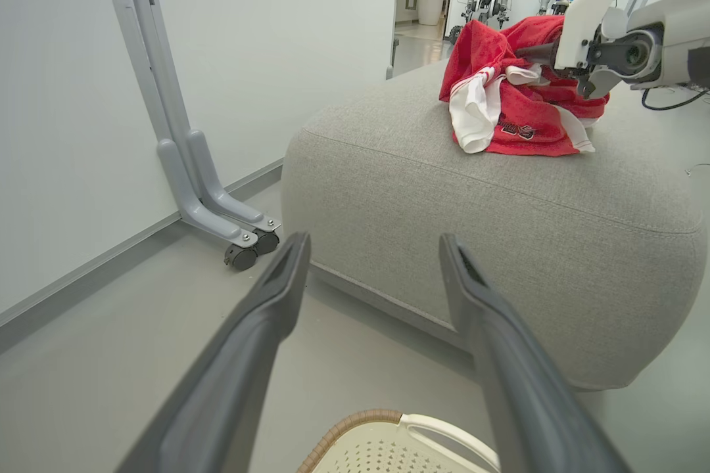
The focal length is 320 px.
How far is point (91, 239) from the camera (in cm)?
55.6
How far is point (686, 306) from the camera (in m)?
0.322
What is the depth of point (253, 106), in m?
0.790
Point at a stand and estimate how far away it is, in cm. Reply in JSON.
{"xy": [220, 210], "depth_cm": 72.7}
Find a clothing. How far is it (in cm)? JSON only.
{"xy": [516, 112], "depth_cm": 36.6}
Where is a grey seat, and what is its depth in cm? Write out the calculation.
Pixel: (470, 217)
Opposite edges: (302, 128), (701, 282)
Size in the image = √((701 - 302)² + (282 - 128)²) = 428 px
Real size ≈ 50.1 cm
Depth = focal length × real size / size in the image = 320 × 50.1 / 428 = 37.5 cm
